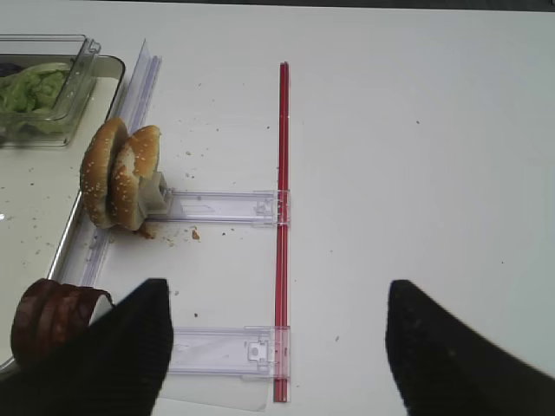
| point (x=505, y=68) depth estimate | 55.7cm. |
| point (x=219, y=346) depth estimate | 33.1cm. |
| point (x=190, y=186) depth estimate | 42.5cm. |
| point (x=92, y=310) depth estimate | 28.5cm. |
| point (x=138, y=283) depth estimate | 36.0cm. |
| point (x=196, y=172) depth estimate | 43.6cm. |
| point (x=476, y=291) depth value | 36.5cm. |
